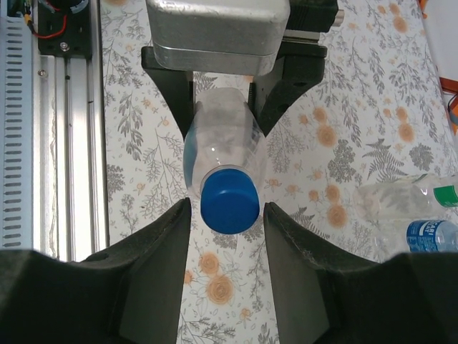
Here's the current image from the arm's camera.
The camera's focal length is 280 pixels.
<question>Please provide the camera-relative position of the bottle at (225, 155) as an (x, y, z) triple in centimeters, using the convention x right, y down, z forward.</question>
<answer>-0.3, -0.9, 16.3</answer>
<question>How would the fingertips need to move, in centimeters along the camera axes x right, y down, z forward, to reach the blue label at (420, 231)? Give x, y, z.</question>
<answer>28.6, 7.1, 26.8</answer>
